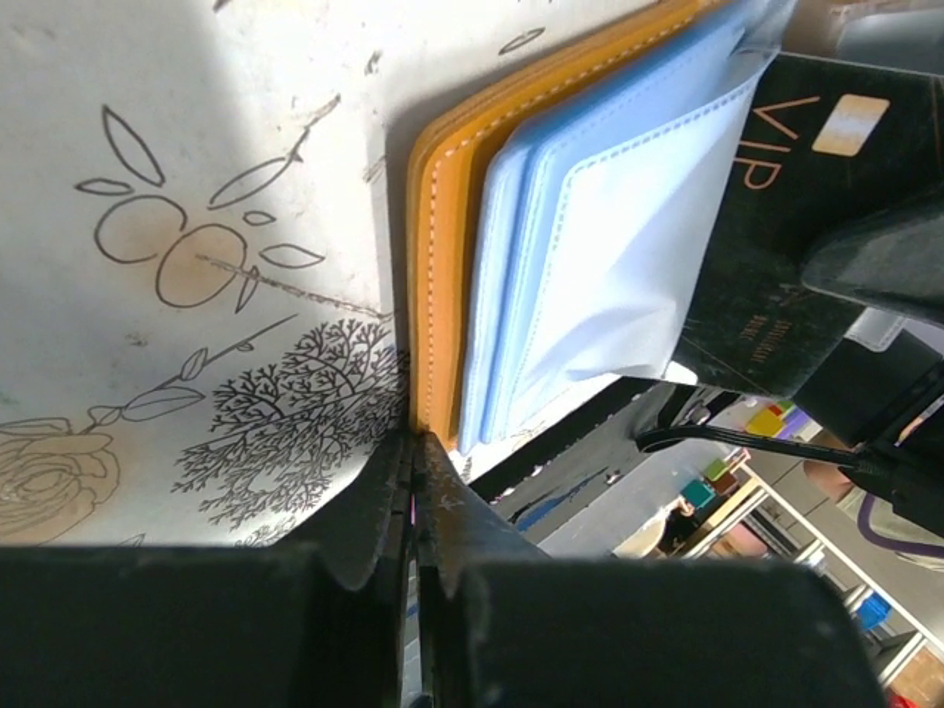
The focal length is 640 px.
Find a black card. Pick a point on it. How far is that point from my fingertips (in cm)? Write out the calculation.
Where the fingertips would meet: at (409, 440), depth ≈ 14.9 cm
Black card: at (860, 133), depth ≈ 12.1 cm
Forward = object depth - fingertip depth = 12.1 - 14.9 = -2.8 cm
Right of the fingertips ≈ 8.8 cm
Down from the fingertips ≈ -6.3 cm
Distance = √(forward² + right² + down²) = √((-2.8)² + 8.8² + (-6.3)²) = 11.2 cm
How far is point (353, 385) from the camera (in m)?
0.12
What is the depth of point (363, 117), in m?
0.08
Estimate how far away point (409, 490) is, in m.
0.11
